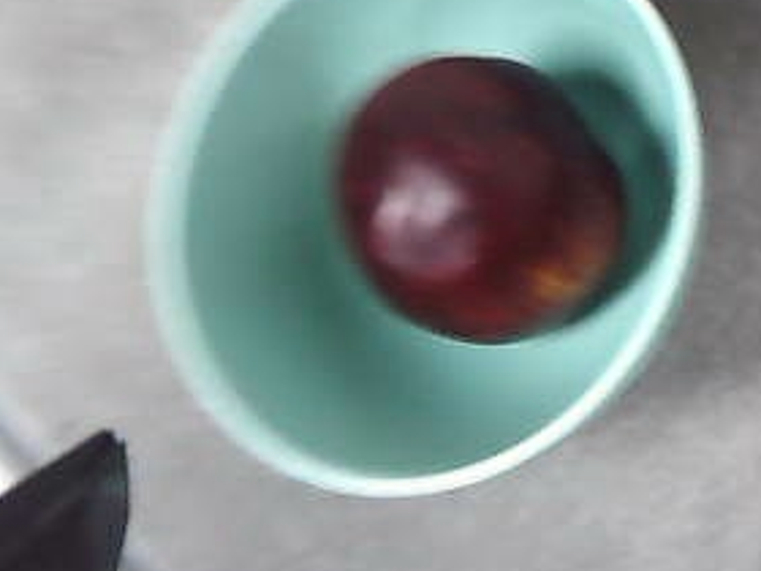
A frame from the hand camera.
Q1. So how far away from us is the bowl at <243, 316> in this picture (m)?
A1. 0.27 m

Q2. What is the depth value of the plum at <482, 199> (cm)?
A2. 23 cm

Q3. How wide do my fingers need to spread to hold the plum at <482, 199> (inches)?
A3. 2 in

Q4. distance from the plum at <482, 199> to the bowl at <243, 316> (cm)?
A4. 7 cm

